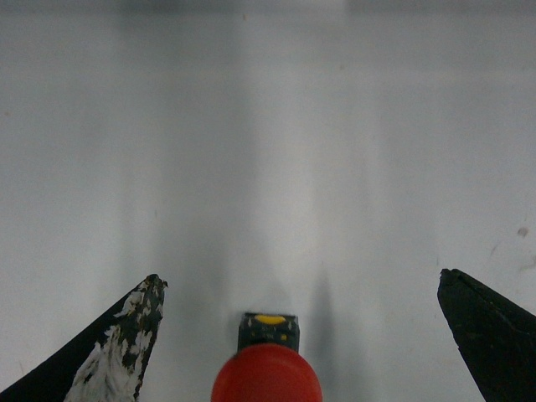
**How distant is the red button seen at x=265, y=375 from the gripper fingertips? Tell me briefly.**
Something like 0.032 m.

